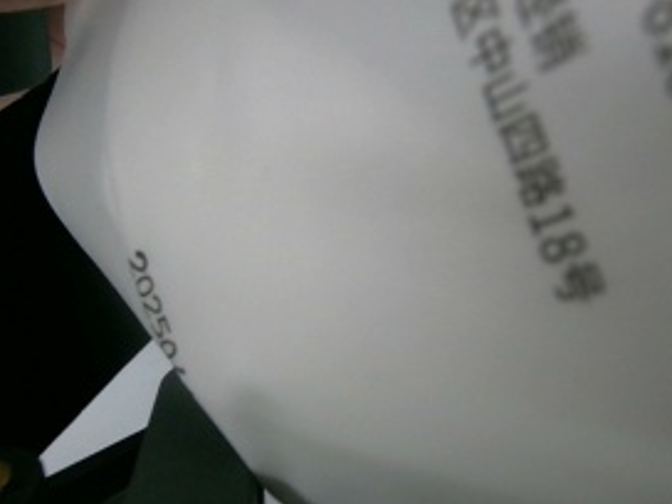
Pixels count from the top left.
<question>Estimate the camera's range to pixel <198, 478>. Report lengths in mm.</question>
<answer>72mm</answer>
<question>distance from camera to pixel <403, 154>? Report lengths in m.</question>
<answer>0.057m</answer>
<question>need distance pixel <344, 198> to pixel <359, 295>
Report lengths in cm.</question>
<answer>1.1cm</answer>
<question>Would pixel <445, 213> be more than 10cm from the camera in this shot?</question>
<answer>nope</answer>
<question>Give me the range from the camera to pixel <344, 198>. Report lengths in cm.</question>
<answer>6.1cm</answer>
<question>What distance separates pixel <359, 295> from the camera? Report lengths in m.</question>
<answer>0.061m</answer>
